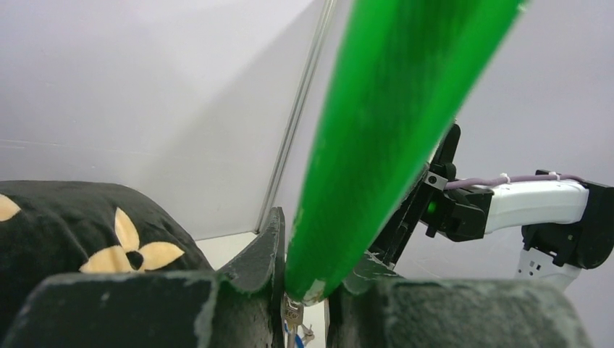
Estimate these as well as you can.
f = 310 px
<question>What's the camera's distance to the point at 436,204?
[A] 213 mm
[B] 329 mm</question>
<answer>B</answer>
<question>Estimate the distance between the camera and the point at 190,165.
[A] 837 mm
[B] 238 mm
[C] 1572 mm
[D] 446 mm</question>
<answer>A</answer>
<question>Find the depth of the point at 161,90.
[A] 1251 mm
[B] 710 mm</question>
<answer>B</answer>
